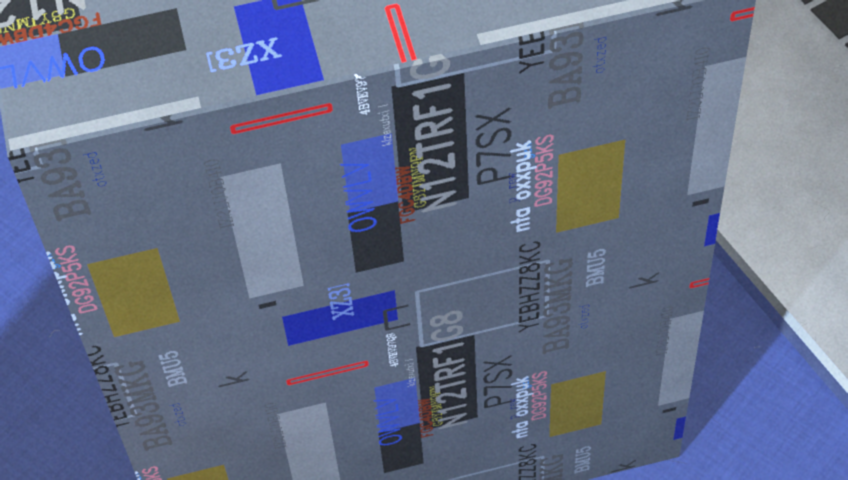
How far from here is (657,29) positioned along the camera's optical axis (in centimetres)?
37.8

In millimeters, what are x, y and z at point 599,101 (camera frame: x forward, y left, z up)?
(393, -38, 30)

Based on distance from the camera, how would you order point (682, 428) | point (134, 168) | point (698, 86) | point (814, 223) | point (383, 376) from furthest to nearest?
point (814, 223) > point (682, 428) > point (383, 376) > point (698, 86) > point (134, 168)

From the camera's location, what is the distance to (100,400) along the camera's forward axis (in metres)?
0.577

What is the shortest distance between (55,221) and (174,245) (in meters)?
0.029

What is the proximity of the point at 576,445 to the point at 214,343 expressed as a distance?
14.0cm

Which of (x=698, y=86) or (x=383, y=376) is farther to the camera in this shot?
(x=383, y=376)

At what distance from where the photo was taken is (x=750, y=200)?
0.594 meters

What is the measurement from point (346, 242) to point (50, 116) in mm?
81

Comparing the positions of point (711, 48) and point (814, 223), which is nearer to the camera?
point (711, 48)

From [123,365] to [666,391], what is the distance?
165mm

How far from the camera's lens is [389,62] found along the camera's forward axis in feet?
1.204

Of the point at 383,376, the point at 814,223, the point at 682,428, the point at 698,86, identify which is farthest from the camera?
the point at 814,223

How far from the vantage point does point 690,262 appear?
0.461m

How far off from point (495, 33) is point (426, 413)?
15.2 cm

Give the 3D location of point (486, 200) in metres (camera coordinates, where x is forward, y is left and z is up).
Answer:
(0.414, -0.014, 0.009)

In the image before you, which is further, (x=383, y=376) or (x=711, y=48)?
(x=383, y=376)

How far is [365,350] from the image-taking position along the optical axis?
45.6 cm

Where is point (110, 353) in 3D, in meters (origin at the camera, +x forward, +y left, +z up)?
(0.428, 0.074, -0.027)

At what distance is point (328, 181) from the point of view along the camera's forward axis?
393 millimetres

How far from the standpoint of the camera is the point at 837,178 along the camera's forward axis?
59.8 cm

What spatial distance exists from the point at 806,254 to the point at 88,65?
28.9 centimetres

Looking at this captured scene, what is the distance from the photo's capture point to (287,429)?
48.0 cm
